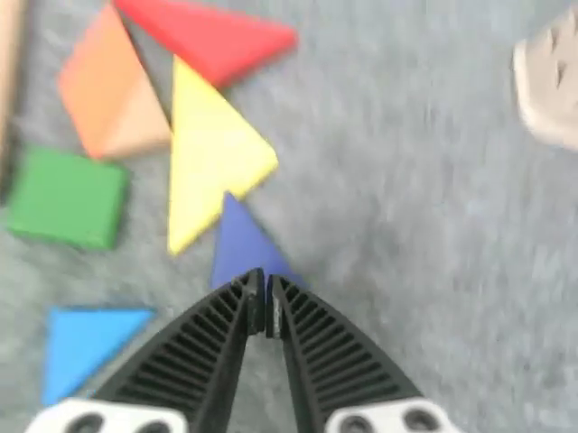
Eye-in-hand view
What's the depth of the dark blue triangle near column 242, row 243 in this frame, in centimetres? -> 17.3 cm
How far is the surface at column 147, row 372 from where the picture was taken, in centimetres? -> 8.5 cm
Distance from camera: which is greater, the surface at column 57, row 314 or the surface at column 415, row 188? -> The surface at column 415, row 188
Camera-to-surface at column 62, row 349 range, in centimetres? -> 14.2 cm
I want to know how far the dark blue triangle near column 242, row 243 is from the surface at column 62, row 349. Measure in centimetres. -> 7.5 cm
Tell me which of the surface at column 236, row 210 and the surface at column 517, row 321 is more distant from the lens. -> The surface at column 517, row 321
Depth of the surface at column 436, row 299 from the viewer, in centimetres? -> 20.7 cm
